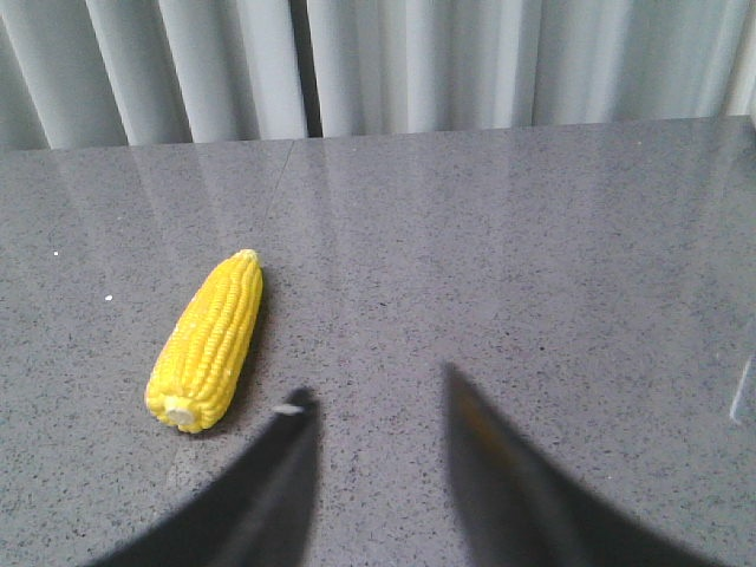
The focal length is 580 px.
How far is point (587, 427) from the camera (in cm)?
35.0
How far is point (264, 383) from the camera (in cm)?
39.6
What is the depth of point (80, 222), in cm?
60.4
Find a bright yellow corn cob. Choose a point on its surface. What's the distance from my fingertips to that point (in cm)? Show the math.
Where the fingertips would meet: at (389, 429), depth ≈ 11.7 cm
Bright yellow corn cob: at (197, 366), depth ≈ 35.0 cm
Forward = object depth - fingertip depth = 35.0 - 11.7 = 23.3 cm
Right of the fingertips ≈ -10.9 cm
Down from the fingertips ≈ 2.6 cm
Total distance = √(forward² + right² + down²) = √(23.3² + (-10.9)² + 2.6²) = 25.9 cm
